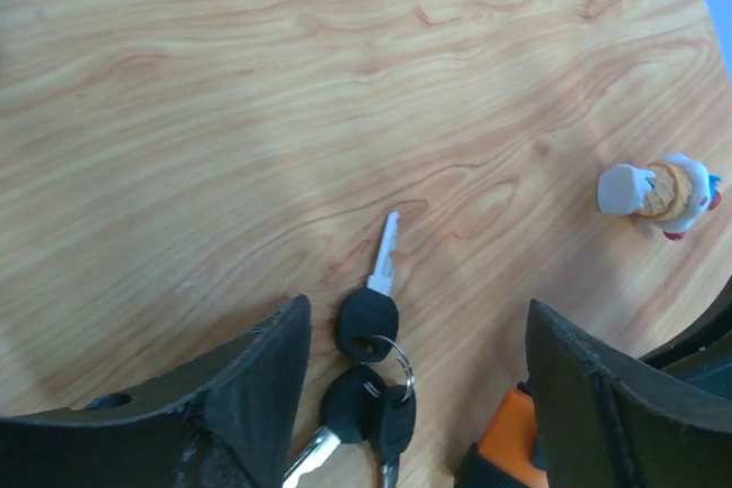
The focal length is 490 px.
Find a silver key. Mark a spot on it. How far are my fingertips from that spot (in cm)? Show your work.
Where the fingertips would meet: pixel (419, 311), depth: about 14.9 cm
Silver key: pixel (383, 275), depth: about 17.1 cm
Ahead = object depth - fingertip depth = 17.1 - 14.9 = 2.2 cm
Right of the fingertips: about -1.3 cm
Down from the fingertips: about -1.0 cm
Total distance = sqrt(ahead^2 + right^2 + down^2) = sqrt(2.2^2 + (-1.3)^2 + (-1.0)^2) = 2.7 cm
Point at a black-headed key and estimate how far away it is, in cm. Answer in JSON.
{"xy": [350, 398], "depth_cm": 15.4}
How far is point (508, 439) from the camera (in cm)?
16.8
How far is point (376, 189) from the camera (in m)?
0.175
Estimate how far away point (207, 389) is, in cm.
8.1
